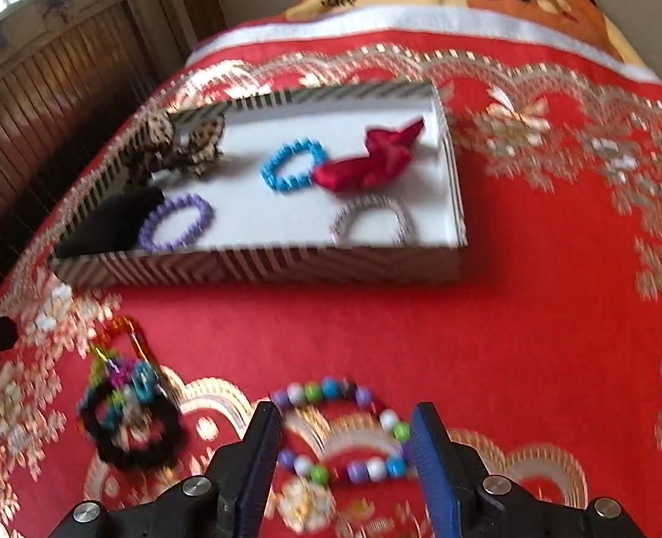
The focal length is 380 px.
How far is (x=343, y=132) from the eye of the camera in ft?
1.140

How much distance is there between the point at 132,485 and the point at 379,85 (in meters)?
0.387

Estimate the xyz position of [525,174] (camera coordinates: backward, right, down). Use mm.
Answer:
(-281, 160, -82)

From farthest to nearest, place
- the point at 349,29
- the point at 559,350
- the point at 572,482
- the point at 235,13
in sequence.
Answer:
the point at 235,13
the point at 349,29
the point at 559,350
the point at 572,482

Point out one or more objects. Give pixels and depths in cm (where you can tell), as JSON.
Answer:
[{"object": "striped tray", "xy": [274, 268], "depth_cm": 23.0}, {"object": "multicoloured bead bracelet", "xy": [342, 435]}, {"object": "red embroidered cloth", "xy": [583, 311], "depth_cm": 19.5}]

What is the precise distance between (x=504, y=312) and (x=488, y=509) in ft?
0.521

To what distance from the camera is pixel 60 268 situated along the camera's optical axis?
10.29 inches

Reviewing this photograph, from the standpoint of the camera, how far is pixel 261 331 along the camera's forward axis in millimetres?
224

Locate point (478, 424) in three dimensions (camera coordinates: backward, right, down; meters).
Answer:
(-0.168, 0.074, 0.076)

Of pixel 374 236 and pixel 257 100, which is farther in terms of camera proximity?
pixel 257 100

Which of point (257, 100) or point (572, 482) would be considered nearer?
point (572, 482)

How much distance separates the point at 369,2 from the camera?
1.453 feet

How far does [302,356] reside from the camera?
0.209m

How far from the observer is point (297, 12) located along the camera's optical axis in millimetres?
474

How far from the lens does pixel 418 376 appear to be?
0.624 feet

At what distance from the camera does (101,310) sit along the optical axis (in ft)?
0.865

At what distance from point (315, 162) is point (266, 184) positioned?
4.6 centimetres

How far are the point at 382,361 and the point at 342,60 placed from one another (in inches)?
14.77
